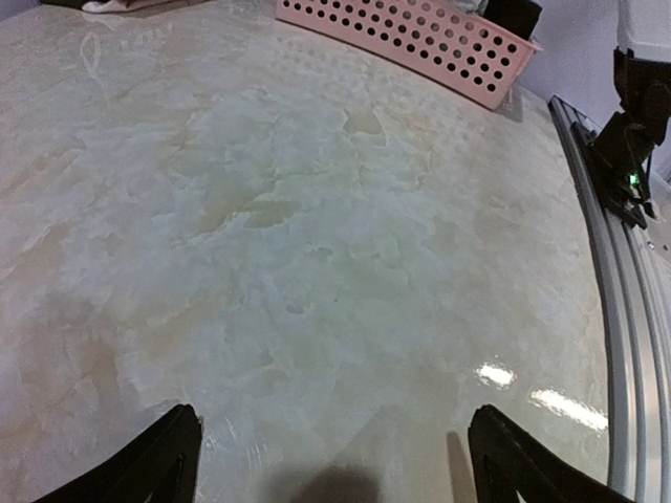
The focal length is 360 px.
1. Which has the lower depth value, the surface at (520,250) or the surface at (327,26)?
The surface at (520,250).
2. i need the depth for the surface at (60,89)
About 187 millimeters.
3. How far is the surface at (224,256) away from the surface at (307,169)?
About 72 millimeters.
